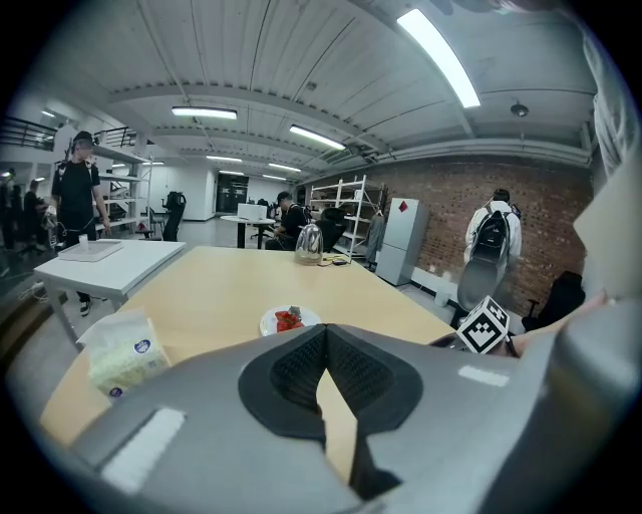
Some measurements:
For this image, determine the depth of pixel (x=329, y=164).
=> Maybe 425.8 centimetres.
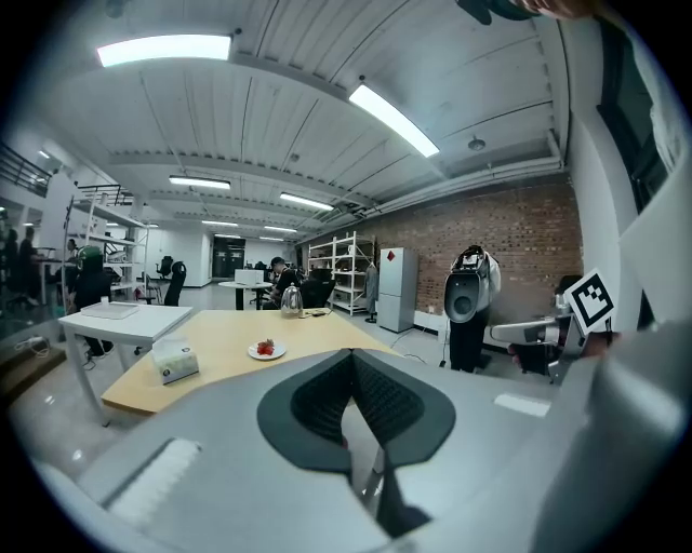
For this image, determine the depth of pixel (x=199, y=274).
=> Maybe 466.3 centimetres.
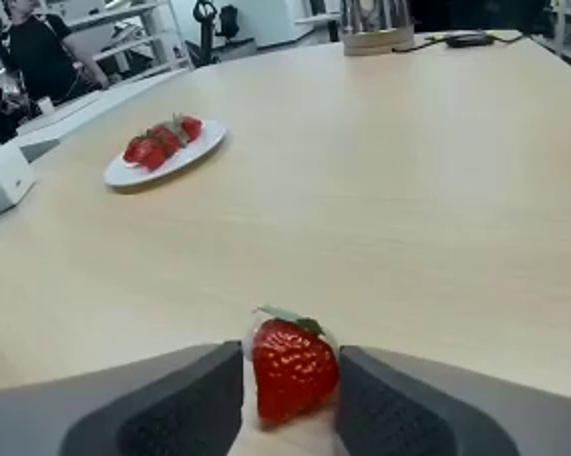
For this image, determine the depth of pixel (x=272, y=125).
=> Maybe 34.4 centimetres.
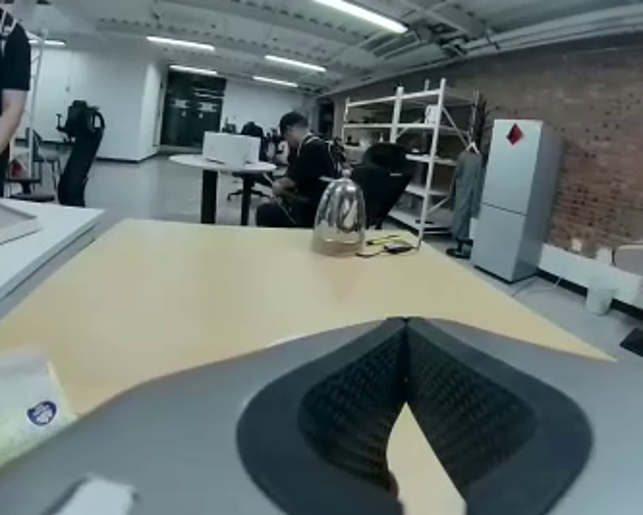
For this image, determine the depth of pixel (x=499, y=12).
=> Maybe 203.8 centimetres.
